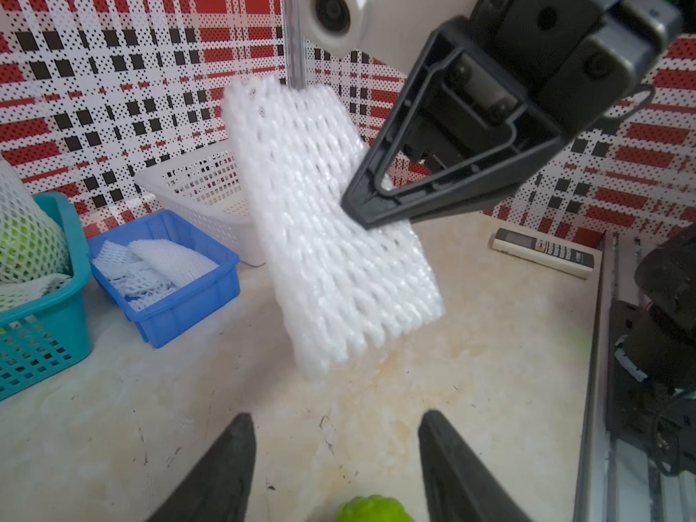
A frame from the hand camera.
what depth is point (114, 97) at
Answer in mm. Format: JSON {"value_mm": 515}
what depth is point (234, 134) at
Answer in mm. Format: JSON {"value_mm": 103}
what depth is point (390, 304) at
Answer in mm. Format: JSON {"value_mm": 101}
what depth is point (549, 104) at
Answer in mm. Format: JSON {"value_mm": 111}
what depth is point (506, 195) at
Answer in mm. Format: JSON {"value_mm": 129}
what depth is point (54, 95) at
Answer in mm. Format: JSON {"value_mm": 451}
